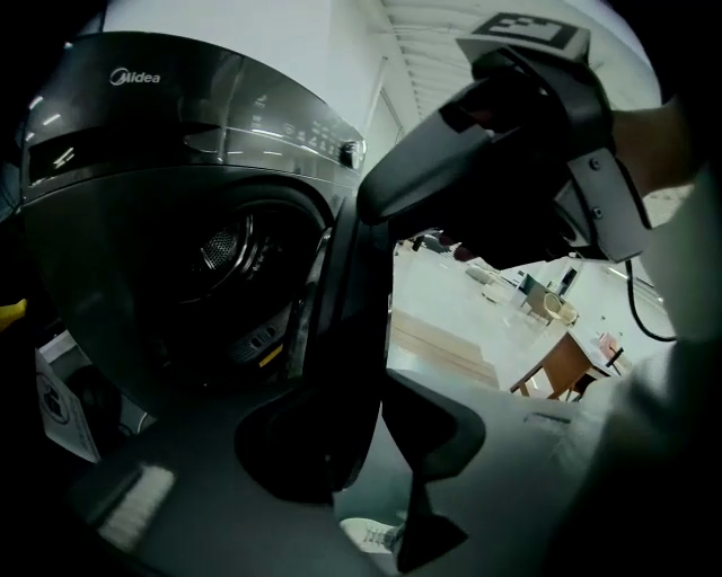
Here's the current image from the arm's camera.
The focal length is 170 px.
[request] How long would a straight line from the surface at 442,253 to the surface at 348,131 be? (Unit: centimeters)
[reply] 469.6 cm
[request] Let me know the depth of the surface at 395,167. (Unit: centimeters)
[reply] 7.2 cm
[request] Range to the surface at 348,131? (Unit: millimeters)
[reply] 266 mm
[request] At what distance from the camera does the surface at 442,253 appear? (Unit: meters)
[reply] 4.332 m
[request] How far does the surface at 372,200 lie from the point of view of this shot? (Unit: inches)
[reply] 3.5 in
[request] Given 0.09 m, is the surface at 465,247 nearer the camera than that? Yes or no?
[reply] No
